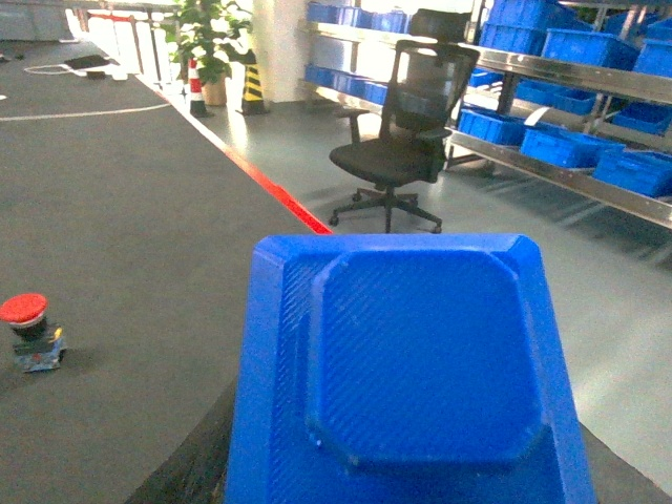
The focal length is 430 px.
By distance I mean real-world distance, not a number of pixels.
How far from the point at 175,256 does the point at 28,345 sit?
25.4 centimetres

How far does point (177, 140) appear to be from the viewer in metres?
1.111

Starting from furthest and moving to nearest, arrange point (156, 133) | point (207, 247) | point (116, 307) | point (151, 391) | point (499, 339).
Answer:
point (156, 133) → point (207, 247) → point (116, 307) → point (151, 391) → point (499, 339)

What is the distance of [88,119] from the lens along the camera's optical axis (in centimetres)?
121.7

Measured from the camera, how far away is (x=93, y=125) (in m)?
1.164

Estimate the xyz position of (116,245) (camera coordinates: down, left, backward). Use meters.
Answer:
(-0.028, 0.366, -0.670)

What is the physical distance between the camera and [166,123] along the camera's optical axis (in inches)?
48.36

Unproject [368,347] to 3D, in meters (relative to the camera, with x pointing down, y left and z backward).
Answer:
(0.013, -0.003, -0.065)

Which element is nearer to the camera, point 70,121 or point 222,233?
point 222,233

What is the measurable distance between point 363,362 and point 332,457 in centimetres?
1.4

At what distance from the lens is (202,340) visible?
1.641 ft

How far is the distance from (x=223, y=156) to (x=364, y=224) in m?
1.528

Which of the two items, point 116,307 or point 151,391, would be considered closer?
point 151,391

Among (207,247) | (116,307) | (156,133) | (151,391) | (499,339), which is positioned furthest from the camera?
(156,133)

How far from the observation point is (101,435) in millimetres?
387

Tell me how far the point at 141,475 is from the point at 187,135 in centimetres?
97.4

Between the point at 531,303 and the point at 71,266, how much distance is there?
69.4 cm

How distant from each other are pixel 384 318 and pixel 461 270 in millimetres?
14

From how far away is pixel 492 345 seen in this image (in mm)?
63

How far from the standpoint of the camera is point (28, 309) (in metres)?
0.411

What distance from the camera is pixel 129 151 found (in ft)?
3.355

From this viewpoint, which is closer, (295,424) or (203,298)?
(295,424)

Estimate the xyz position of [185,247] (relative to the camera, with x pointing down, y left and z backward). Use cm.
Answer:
(-2.5, 25.9, -67.9)
